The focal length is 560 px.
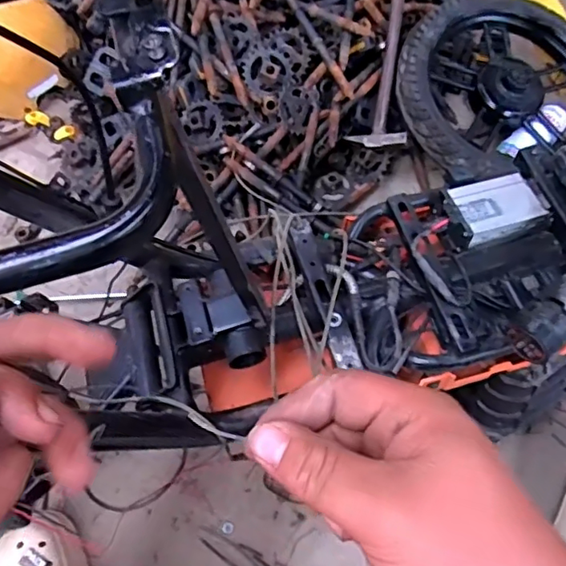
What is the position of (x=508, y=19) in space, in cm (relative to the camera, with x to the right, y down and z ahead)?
(40.5, -47.2, 99.9)

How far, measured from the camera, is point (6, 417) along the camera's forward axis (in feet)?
0.58

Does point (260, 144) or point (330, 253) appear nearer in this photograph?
point (330, 253)

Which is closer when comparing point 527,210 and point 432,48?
point 527,210

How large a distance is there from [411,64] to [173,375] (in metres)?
0.73

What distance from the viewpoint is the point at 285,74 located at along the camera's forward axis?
101.4 centimetres

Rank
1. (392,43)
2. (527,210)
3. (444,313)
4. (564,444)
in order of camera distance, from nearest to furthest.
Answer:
(444,313), (527,210), (564,444), (392,43)

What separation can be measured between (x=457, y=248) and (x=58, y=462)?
542 mm

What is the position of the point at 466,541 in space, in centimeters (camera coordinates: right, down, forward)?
(6.2, 8.7, 18.8)

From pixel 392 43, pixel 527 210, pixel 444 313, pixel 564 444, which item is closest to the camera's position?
pixel 444 313

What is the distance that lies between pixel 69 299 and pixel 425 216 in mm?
602

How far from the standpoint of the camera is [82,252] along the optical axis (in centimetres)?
24.5

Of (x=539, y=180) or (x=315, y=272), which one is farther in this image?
(x=539, y=180)

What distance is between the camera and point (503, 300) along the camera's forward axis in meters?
0.61

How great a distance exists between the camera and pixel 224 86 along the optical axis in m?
1.04

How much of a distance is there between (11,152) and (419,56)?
0.82 meters

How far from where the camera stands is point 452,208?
644mm

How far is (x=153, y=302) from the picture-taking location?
1.940 feet

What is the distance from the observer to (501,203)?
2.137 feet

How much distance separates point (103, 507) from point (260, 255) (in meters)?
0.44

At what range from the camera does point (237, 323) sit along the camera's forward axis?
0.56 metres

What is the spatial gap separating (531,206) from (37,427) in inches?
24.15

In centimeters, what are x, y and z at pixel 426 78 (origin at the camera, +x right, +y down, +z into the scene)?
(25.7, -36.8, 100.3)
